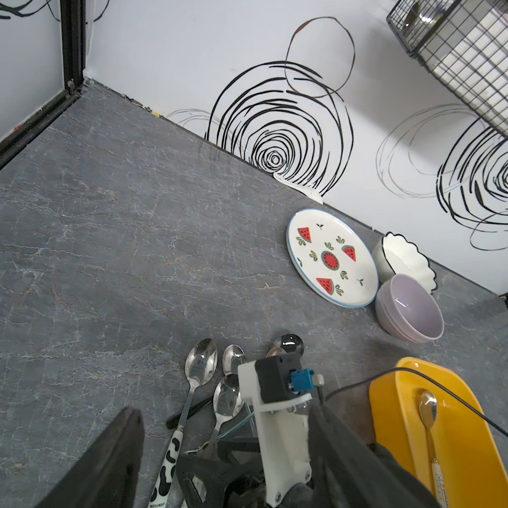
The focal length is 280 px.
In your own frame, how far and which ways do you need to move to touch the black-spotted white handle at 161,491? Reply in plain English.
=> For the jaws to reach the black-spotted white handle at 161,491, they need to travel 0.062 metres to the left, 0.229 metres down and 0.089 metres forward.
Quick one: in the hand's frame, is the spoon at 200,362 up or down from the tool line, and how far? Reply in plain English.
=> The up/down offset of the spoon at 200,362 from the tool axis, in the gripper frame, is 0.184 metres down.
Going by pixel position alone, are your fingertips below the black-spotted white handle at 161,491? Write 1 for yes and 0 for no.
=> 0.
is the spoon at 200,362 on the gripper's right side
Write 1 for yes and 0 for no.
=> 0
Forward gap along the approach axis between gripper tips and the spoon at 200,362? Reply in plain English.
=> Ignoring sideways offset, the spoon at 200,362 is ahead of the fingertips along the gripper's axis by 0.200 metres.
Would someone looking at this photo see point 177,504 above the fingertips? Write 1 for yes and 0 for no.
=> 0.
